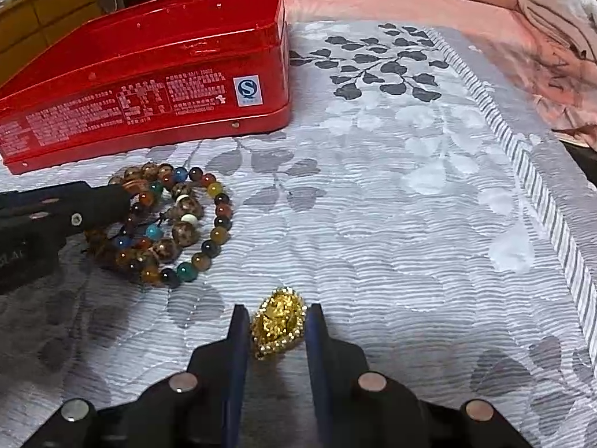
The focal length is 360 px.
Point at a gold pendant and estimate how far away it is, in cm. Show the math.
Pixel: (278, 321)
Edge pixels: (259, 307), (294, 342)
Span in pixels = sqrt((294 - 259)^2 + (342 - 307)^2) = 49 px
Physical span ≈ 1.8 cm
Distance from the camera = focal length * physical span / span in pixels = 360 * 1.8 / 49 = 13.2 cm
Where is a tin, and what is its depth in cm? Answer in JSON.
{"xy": [144, 94], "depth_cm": 19.6}
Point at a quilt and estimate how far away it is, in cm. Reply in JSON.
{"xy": [450, 227], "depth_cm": 15.0}
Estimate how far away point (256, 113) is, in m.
0.21
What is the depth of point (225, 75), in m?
0.19
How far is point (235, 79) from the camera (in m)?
0.19
